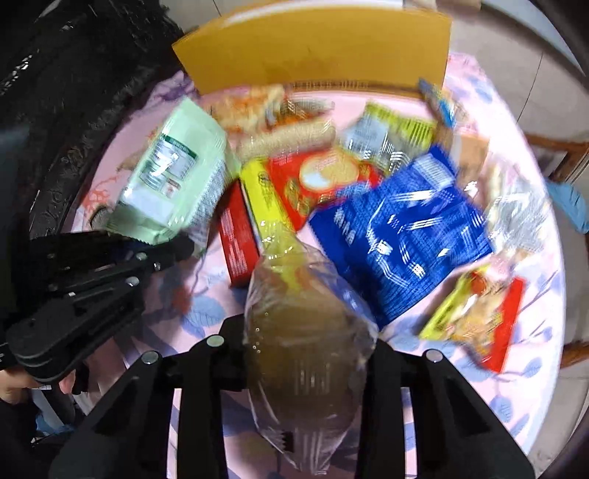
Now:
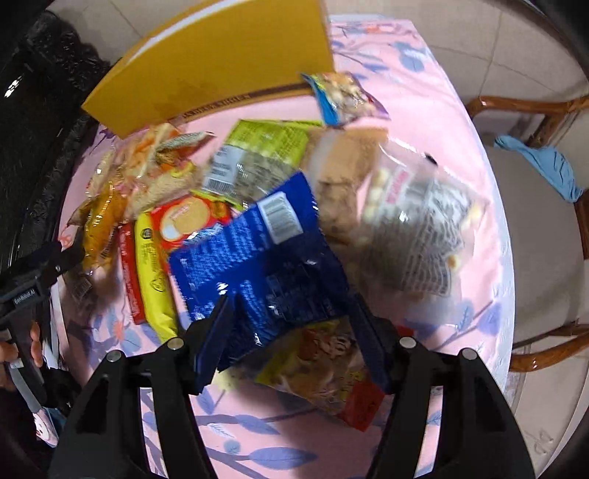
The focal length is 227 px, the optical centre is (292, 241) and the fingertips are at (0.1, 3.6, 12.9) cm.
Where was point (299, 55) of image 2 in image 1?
[423, 63]
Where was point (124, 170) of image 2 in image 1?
[220, 120]
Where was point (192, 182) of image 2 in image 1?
[331, 140]
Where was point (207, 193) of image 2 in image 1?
[352, 152]
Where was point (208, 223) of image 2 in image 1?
[358, 179]
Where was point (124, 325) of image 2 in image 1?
[195, 291]
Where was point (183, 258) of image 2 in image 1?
[341, 207]
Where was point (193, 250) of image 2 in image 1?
[356, 198]
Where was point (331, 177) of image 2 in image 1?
[467, 161]
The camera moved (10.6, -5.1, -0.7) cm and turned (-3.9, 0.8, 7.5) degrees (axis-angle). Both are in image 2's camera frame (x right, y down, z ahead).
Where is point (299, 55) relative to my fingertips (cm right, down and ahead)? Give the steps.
Same point in image 1: (423, 63)
Lens distortion: too large to triangulate
Estimated depth ≈ 14.9 cm
Right of the camera ≈ 0.6 cm
Down from the camera ≈ -16.2 cm
Offset = (right, down, depth) − fingertips = (0.6, -16.2, 14.9) − (0.1, 3.6, 12.9) = (0.5, -19.8, 2.0) cm
Is that point where the fingertips would close? no
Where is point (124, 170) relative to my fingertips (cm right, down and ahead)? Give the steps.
Same point in image 1: (220, 120)
Lens distortion: too large to triangulate
Estimated depth ≈ 21.8 cm
Right of the camera ≈ -21.2 cm
Down from the camera ≈ -8.9 cm
Offset = (right, down, depth) − fingertips = (-21.2, -8.9, 21.8) − (0.1, 3.6, 12.9) = (-21.3, -12.5, 8.9) cm
Is that point where the fingertips would close? no
